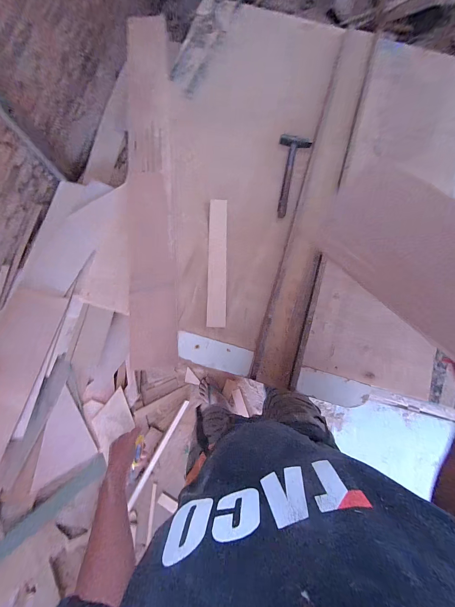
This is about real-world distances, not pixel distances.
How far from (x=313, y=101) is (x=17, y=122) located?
131.0 cm

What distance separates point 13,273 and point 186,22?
134.7cm

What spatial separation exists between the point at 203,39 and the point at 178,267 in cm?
83.3

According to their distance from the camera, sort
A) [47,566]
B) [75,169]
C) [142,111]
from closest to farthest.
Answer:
[142,111] → [47,566] → [75,169]

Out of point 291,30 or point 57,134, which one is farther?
point 57,134

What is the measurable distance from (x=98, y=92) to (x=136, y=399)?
1.88m

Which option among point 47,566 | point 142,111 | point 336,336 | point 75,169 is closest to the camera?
point 336,336

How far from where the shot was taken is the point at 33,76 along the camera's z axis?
1156 mm

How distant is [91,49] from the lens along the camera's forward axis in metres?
1.38

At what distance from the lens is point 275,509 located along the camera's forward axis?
0.762 feet

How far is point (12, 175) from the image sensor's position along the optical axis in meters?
1.16

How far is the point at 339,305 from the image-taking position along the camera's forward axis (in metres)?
0.67

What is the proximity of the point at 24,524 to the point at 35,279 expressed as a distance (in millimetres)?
1193

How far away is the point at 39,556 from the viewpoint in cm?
111.5

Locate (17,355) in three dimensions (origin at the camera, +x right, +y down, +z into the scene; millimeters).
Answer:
(-1172, 288, 1353)

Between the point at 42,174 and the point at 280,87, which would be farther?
the point at 42,174

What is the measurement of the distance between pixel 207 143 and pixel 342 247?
54.1 centimetres

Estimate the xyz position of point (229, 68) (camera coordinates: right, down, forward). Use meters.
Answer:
(0.008, -0.816, 0.841)

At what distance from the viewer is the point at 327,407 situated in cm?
61.6

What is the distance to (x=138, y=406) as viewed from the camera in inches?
51.67

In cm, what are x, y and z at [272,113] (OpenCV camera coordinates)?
(14.9, -62.9, 80.4)

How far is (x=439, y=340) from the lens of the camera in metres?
0.43

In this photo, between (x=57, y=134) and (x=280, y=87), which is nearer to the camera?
(x=280, y=87)
